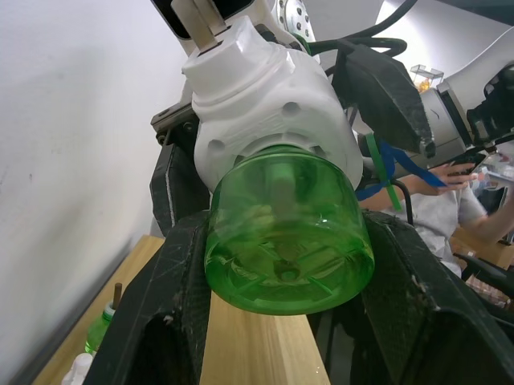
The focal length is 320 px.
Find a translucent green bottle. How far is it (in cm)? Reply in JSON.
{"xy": [285, 233], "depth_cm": 7.9}
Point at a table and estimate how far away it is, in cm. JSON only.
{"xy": [261, 345], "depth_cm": 36.9}
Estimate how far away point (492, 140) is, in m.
0.241
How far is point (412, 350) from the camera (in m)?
0.063
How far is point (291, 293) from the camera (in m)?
0.085
